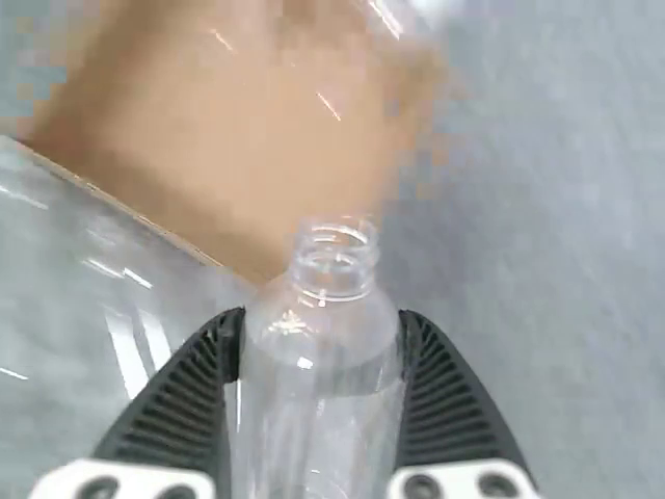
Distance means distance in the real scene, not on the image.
**Let me check the distance from the spot at (19,172) to the spot at (383,239). No need to be exact. Use a full sentence.**
Measured point to point, the spot at (19,172) and the spot at (383,239) are 191 mm apart.

**What's the range from the camera to the spot at (132,436)? No need to be exact. Use a full sentence.**
The spot at (132,436) has a depth from the camera of 85 mm.

**The spot at (383,239): more than 400 mm from the lens or not? (yes/no)**
no

